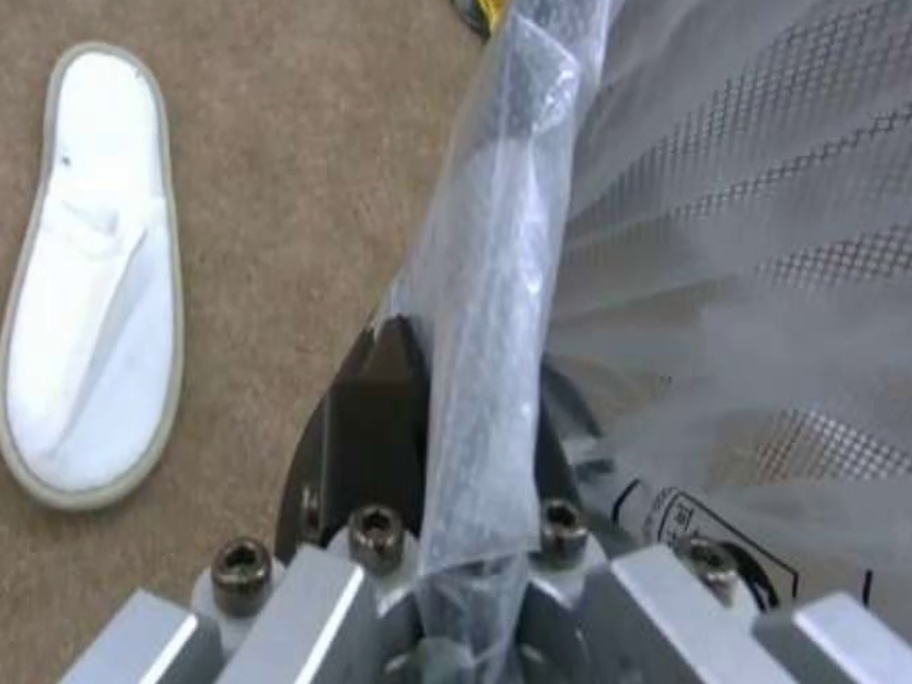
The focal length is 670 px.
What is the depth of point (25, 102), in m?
0.48
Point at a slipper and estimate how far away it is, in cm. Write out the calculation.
Position in the image: (86, 390)
Opposite edges: (16, 268), (179, 288)
Span in the image = √((179 - 16)² + (288 - 268)²) = 164 px
Actual span ≈ 10.2 cm
Distance = focal length · actual span / span in the image = 670 · 10.2 / 164 = 41.7 cm
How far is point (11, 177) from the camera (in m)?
0.46
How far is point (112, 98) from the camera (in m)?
0.49
